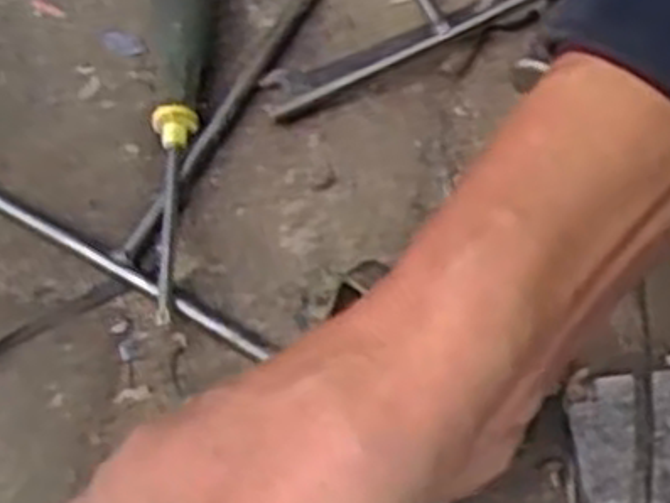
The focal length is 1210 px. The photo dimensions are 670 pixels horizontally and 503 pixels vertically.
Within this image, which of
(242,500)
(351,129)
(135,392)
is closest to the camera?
(242,500)

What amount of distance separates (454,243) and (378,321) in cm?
2.5

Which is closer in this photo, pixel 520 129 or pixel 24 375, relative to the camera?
pixel 520 129

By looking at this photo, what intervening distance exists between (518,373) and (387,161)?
0.303 metres

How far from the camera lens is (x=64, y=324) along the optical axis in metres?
0.542

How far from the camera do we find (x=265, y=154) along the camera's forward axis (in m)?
0.580

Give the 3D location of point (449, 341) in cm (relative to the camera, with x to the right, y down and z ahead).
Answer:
(2.6, 2.0, 27.0)

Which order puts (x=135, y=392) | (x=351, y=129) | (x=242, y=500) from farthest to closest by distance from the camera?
(x=351, y=129) → (x=135, y=392) → (x=242, y=500)

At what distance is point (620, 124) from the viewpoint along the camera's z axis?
0.277 m

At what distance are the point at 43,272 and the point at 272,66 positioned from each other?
0.149 meters

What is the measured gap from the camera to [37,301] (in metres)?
0.551

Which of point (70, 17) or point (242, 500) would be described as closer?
point (242, 500)

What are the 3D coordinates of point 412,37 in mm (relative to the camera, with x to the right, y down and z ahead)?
(38, -104, 592)

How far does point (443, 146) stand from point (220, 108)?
10.8cm

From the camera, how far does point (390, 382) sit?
268 mm

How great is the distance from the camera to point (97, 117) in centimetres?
59.5

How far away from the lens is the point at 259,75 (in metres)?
0.597

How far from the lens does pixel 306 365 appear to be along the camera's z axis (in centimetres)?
27.8

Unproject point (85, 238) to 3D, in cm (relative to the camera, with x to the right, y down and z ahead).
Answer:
(-11.5, -0.6, 56.1)

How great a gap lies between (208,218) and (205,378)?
0.079m

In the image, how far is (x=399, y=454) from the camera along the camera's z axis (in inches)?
10.52

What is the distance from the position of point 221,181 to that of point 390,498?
0.324 metres
